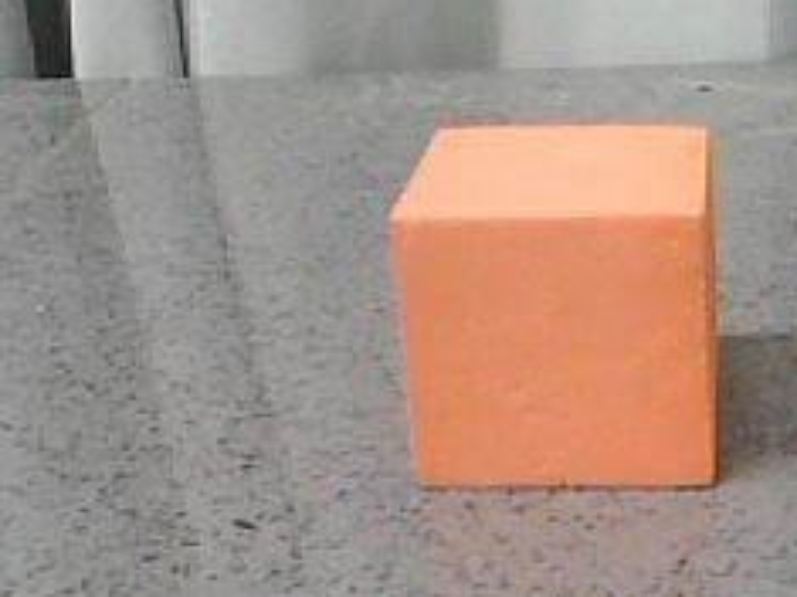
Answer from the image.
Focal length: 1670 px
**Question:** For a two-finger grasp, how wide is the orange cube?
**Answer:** Around 6.1 centimeters.

